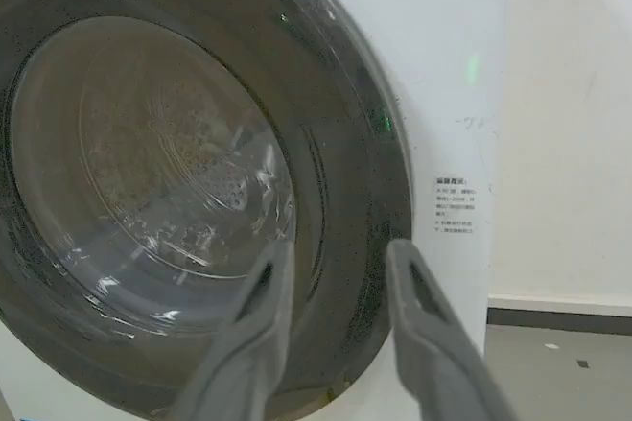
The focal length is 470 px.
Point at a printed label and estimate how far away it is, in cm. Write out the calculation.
Position in the image: (455, 192)
Endpoints: (455, 177), (455, 233)
Apparent size = 233 - 177 = 56 px
Real size ~ 4.5 cm
Depth = focal length * real size / apparent size = 470 * 4.5 / 56 = 37.8 cm
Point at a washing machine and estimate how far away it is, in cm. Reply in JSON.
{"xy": [186, 67], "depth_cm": 40.6}
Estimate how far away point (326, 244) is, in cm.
37.4
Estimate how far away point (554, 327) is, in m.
0.96
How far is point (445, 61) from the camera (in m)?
0.33
